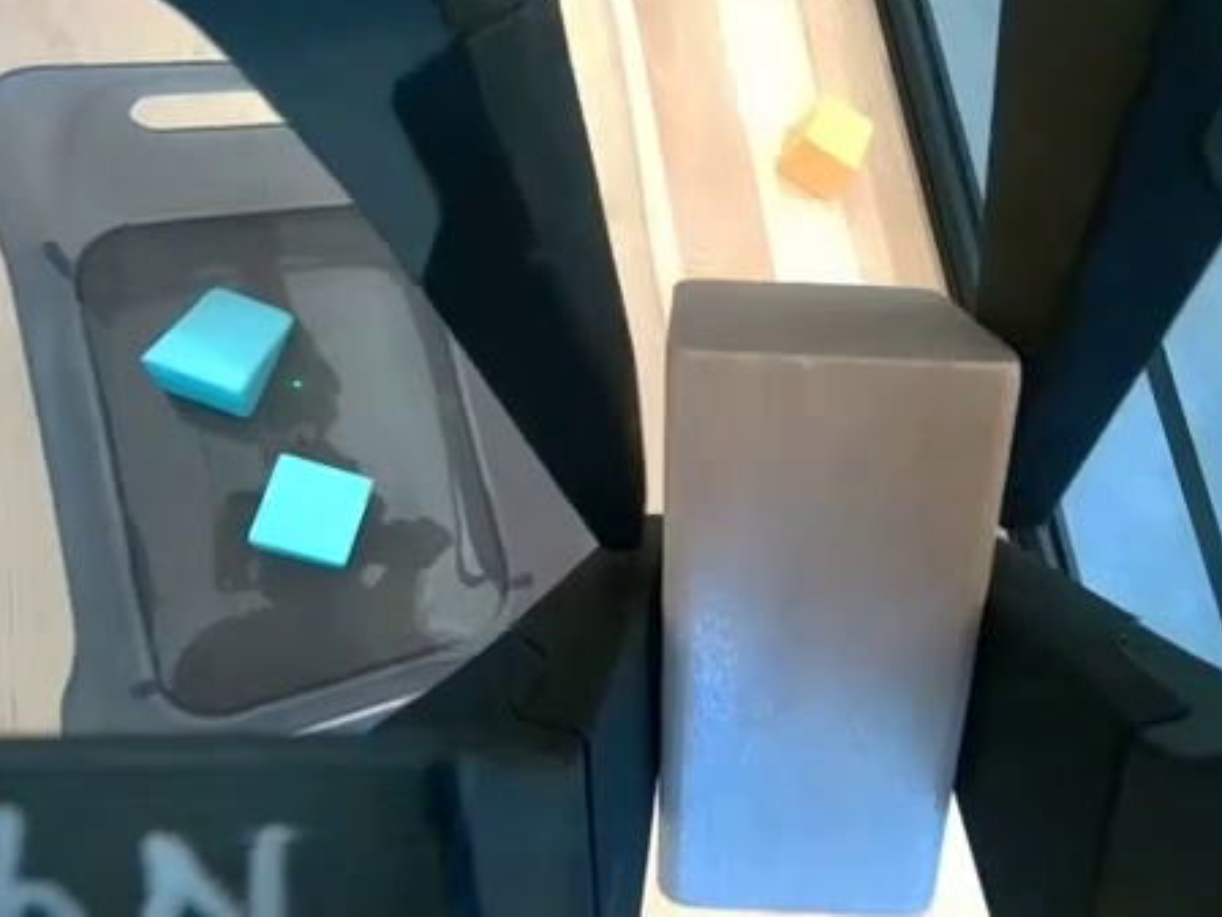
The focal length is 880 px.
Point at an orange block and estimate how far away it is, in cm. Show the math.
Position in the image: (823, 153)
Opposite edges: (804, 186), (851, 107)
Span in pixels = √((851 − 804)² + (186 − 107)²) = 92 px
True span ≈ 4.3 cm
Distance from the camera = focal length × true span ÷ span in pixels = 880 × 4.3 ÷ 92 = 41.1 cm
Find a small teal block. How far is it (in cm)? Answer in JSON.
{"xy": [213, 357], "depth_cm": 28.4}
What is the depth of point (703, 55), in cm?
43.5
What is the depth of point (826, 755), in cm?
8.7
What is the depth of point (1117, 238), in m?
0.068
